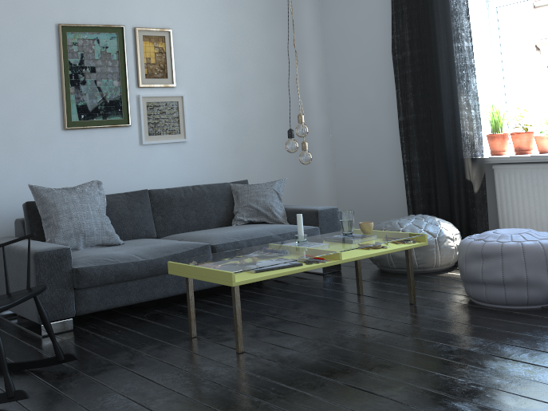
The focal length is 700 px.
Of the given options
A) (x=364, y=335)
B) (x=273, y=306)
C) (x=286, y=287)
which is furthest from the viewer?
(x=286, y=287)

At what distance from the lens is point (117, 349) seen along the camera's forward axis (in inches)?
145

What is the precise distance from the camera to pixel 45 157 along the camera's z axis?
5150 mm

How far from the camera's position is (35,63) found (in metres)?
5.06

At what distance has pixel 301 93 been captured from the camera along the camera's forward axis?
6699mm

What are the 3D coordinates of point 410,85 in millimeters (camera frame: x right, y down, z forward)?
(1145, -1003, 5880)

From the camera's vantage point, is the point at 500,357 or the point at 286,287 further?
the point at 286,287

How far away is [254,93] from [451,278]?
2.47 metres

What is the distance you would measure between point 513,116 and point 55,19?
11.9 ft

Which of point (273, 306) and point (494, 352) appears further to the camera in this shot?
point (273, 306)

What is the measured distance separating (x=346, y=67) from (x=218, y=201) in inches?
79.2

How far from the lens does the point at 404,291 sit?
461cm

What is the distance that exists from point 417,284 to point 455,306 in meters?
0.64

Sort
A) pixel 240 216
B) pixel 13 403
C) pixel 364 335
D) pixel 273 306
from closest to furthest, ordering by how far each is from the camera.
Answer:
pixel 13 403 < pixel 364 335 < pixel 273 306 < pixel 240 216

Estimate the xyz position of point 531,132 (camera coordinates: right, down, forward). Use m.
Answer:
(1.99, -0.57, 5.53)

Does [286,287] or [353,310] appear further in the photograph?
[286,287]

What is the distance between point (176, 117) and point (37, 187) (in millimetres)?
1556

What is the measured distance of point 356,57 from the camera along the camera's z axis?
6.53 meters

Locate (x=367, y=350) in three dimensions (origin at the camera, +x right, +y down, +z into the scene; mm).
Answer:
(429, 663, 3414)

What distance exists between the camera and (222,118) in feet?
20.1

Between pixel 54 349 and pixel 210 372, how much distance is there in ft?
2.55

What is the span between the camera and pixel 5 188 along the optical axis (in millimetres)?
4971

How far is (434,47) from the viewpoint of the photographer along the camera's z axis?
568 centimetres
